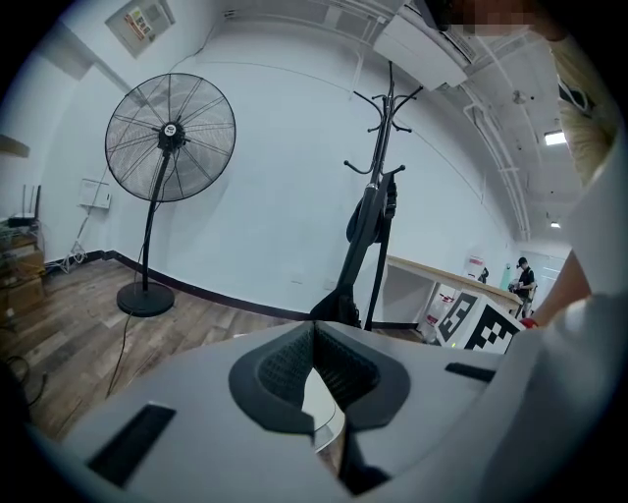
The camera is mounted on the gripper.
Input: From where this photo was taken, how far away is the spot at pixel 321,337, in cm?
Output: about 9.2 cm
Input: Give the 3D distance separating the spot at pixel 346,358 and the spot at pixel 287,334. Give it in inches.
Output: about 1.5 in
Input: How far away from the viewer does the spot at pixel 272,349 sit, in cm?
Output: about 6.5 cm
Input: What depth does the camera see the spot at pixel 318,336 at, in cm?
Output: about 9.4 cm
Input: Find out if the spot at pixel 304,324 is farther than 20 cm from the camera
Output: nope
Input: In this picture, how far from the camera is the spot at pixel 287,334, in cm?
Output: about 8.3 cm
